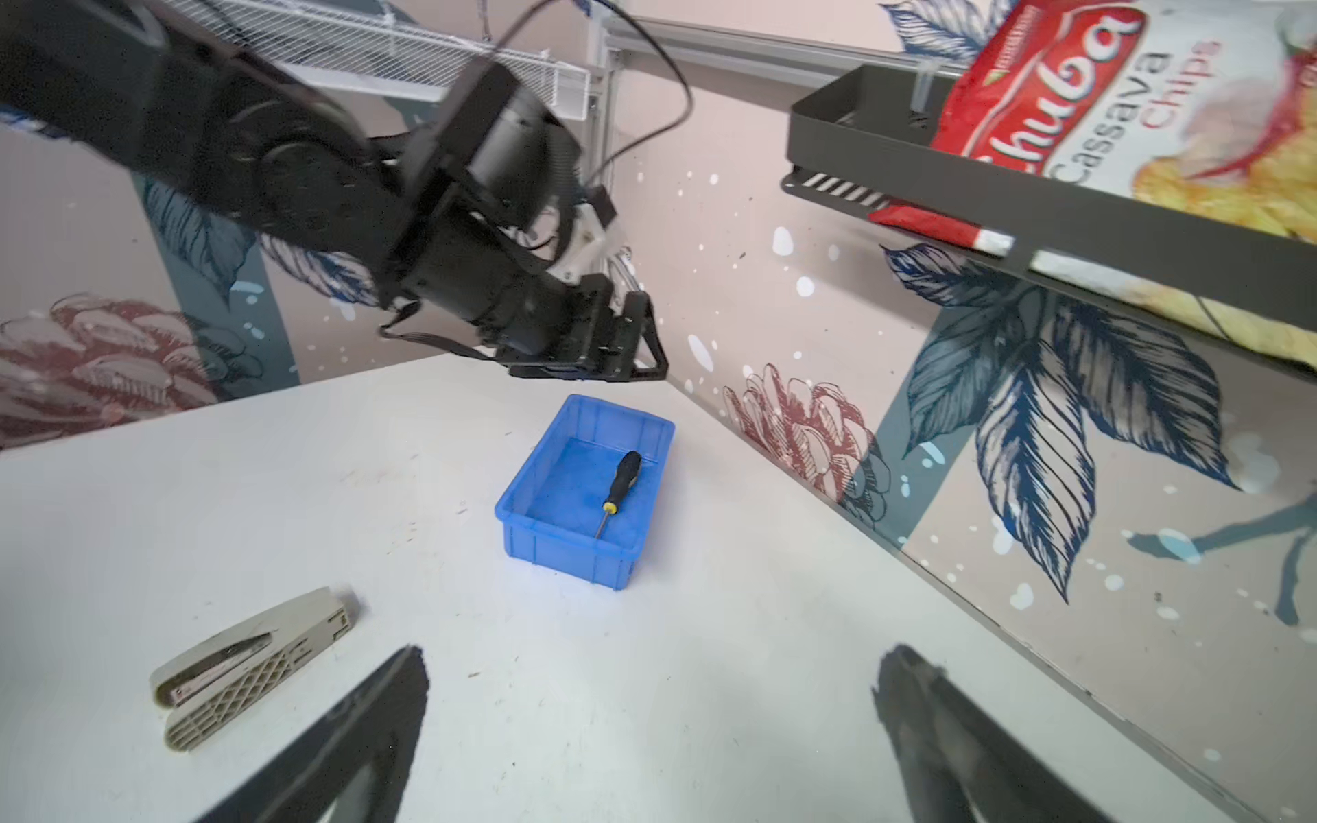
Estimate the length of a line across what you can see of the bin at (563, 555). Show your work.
True size: about 19.7 cm
Edge pixels: (556, 570), (609, 402)
Size in the image = sqrt((609 - 556)^2 + (570 - 402)^2) = 176 px
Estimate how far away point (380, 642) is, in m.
0.36
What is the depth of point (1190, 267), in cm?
24.4
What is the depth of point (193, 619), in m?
0.35
